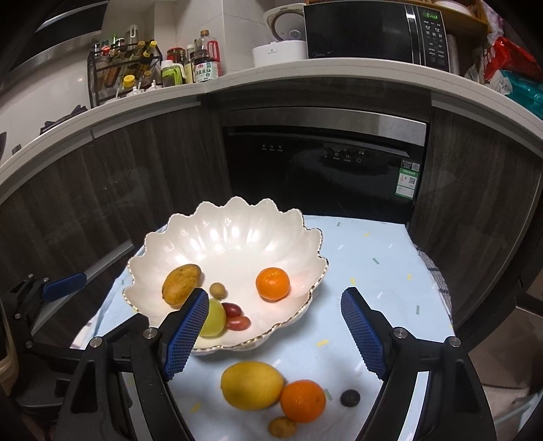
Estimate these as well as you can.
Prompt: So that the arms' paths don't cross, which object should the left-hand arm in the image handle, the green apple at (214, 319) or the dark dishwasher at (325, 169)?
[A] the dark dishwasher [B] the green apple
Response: [B]

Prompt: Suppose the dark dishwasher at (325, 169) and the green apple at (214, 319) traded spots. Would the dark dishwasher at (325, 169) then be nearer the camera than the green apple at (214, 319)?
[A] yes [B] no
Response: [A]

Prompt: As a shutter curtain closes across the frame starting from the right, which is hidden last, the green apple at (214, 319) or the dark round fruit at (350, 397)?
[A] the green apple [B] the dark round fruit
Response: [A]

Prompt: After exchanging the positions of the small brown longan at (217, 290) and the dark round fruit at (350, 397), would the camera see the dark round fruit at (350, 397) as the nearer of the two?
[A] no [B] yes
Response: [A]

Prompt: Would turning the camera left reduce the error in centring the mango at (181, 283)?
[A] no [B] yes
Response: [B]

